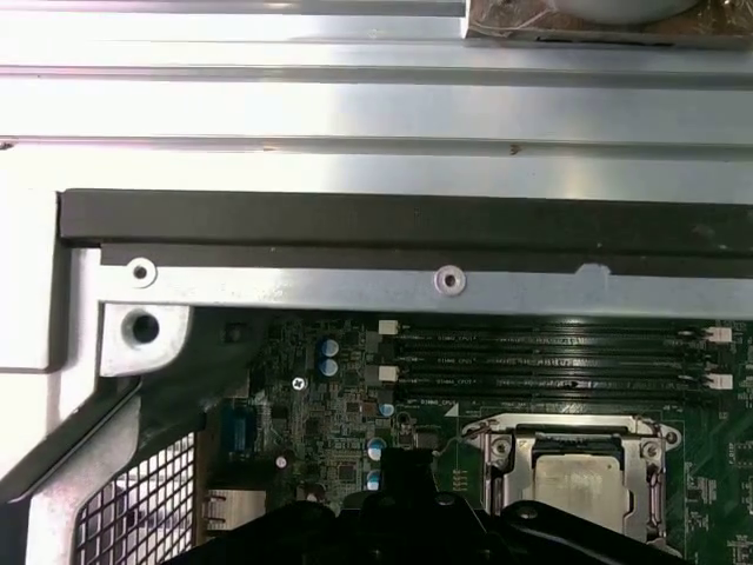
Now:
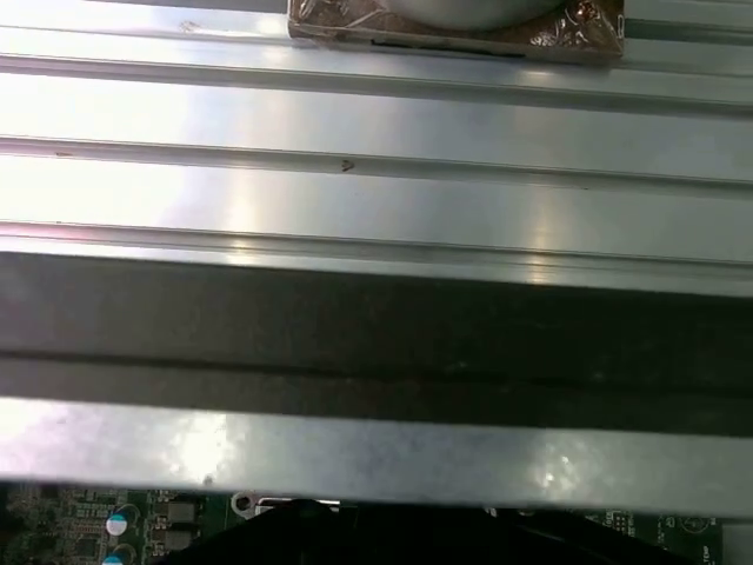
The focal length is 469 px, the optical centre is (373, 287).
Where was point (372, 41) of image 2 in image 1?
[538, 38]
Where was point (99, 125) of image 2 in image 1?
[303, 123]
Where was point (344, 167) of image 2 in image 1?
[512, 151]
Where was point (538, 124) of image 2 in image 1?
[684, 105]
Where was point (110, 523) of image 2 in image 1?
[371, 450]
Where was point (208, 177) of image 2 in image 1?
[399, 164]
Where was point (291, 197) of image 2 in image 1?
[470, 179]
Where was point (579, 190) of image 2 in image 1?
[721, 162]
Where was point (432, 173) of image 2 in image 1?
[590, 153]
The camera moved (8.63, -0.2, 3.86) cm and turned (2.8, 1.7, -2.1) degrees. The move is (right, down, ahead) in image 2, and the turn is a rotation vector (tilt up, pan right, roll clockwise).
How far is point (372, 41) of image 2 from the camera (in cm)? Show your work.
Match in image 1: (538, 38)
Lens distortion: small
With the camera's turn undone = (538, 38) rotated by (-2.8, -1.7, 2.1) degrees = (527, 75)
Shift in x = 527 - 372 = 155 px
Pixels from centre = 527 - 373 = 154 px
Depth = (focal length * move right - pixels from centre * move ahead) / shift = (469 * 8.63 - 154 * 3.86) / 155 = (4047.47 - 594.44) / 155 = 3453.03 / 155 = 22.3 cm
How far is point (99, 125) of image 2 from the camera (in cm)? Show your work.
Match in image 1: (303, 123)
Lens distortion: small
With the camera's turn undone = (303, 123) rotated by (-2.8, -1.7, 2.1) degrees = (296, 145)
Shift in x = 296 - 99 = 197 px
Pixels from centre = 296 - 373 = -77 px
Depth = (focal length * move right - pixels from centre * move ahead) / shift = (469 * 8.63 - (-77) * 3.86) / 197 = (4047.47 - (-297.22)) / 197 = 4344.69 / 197 = 22.1 cm
